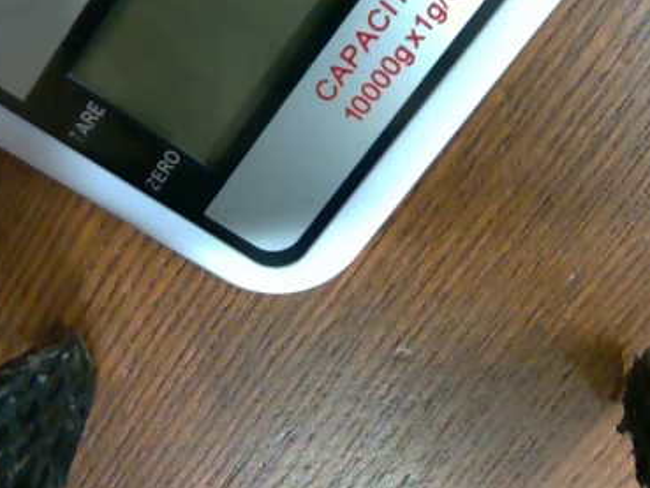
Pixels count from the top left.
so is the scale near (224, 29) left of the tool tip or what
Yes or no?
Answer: Yes.
